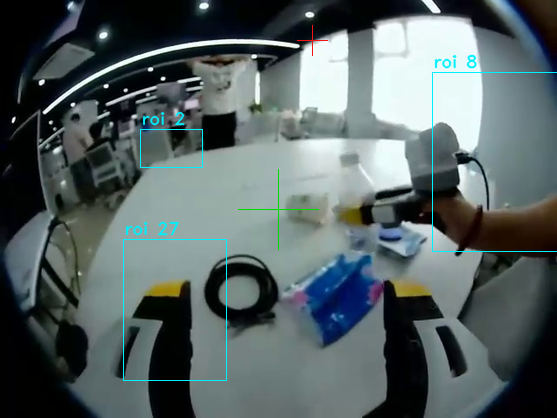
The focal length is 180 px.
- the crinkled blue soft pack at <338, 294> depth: 0.213 meters.
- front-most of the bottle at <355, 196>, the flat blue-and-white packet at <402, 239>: The bottle.
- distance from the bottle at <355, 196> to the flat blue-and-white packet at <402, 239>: 0.180 meters.
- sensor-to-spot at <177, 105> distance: 2.411 meters.
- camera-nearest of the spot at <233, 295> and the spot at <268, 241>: The spot at <233, 295>.
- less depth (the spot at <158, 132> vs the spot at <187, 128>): The spot at <158, 132>.
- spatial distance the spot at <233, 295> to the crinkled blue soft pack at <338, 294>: 0.146 meters.
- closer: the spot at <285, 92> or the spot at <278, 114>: The spot at <278, 114>.
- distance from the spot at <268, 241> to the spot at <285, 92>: 5.153 meters.
